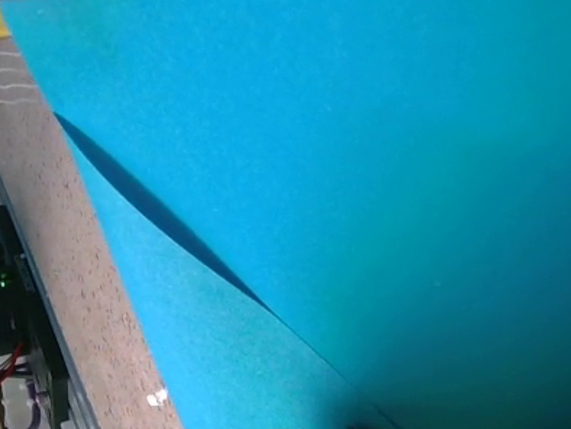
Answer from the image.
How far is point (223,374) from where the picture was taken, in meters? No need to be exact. ~0.14 meters.
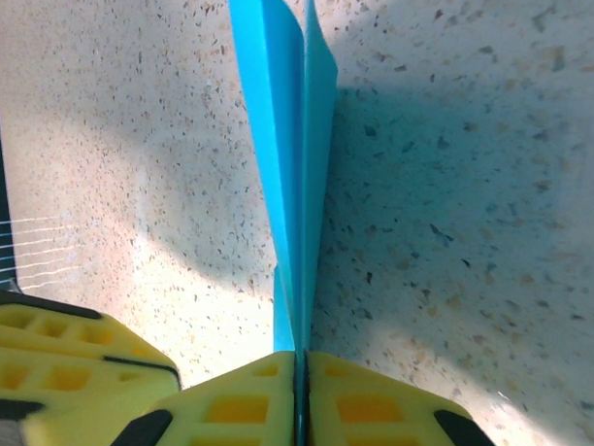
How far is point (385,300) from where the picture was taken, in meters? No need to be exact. ~0.11 meters.
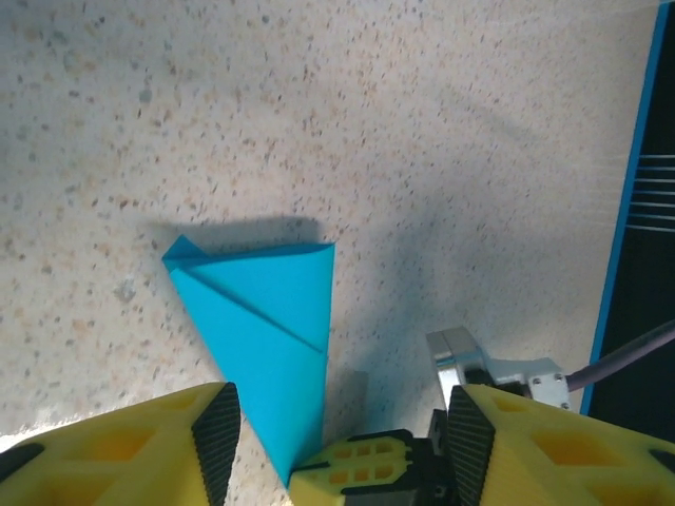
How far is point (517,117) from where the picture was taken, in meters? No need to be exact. ~0.34 meters.
